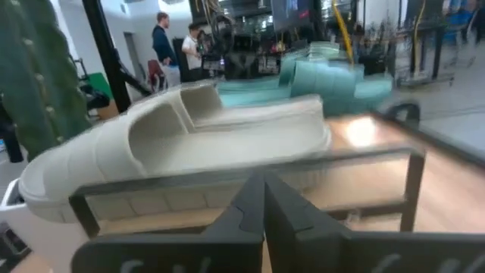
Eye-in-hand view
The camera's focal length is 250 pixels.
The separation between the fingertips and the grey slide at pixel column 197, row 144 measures 114 millimetres.
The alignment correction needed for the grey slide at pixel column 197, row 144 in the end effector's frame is 47 millimetres to the left and 23 millimetres down.
